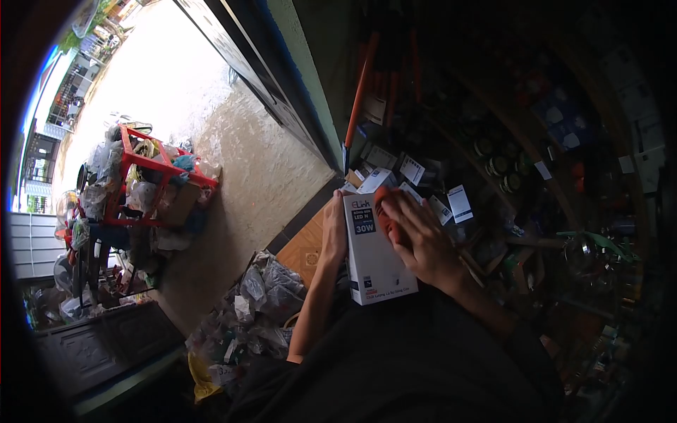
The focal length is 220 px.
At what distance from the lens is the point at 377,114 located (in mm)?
546

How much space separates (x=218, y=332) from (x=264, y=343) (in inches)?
12.77

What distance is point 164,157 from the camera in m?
0.976

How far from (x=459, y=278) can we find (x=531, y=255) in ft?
3.275

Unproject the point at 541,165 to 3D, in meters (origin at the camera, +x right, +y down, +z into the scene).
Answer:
(0.633, -0.160, 0.456)

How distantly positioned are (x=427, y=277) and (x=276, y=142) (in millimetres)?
1495

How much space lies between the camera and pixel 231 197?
1497 mm

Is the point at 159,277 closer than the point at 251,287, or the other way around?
the point at 251,287

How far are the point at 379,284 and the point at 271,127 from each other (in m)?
1.534

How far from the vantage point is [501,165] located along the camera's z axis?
2.362ft

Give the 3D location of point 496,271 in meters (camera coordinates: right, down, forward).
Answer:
(1.000, 0.364, 1.114)

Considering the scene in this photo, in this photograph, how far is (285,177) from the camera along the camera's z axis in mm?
1490

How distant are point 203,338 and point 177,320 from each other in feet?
1.307

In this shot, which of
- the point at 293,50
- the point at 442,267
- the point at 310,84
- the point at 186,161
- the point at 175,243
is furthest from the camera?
the point at 175,243

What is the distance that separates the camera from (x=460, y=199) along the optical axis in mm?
955

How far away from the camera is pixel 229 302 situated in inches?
51.61

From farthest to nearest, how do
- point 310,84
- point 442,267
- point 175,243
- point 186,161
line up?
point 175,243, point 186,161, point 310,84, point 442,267

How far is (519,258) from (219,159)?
221.7cm

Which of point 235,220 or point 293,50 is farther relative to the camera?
point 235,220

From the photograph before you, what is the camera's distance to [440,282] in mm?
303

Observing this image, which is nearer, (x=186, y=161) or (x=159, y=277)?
(x=186, y=161)

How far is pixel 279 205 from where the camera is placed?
149.7 cm

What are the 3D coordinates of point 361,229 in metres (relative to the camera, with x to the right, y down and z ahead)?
(0.030, 0.022, 0.350)
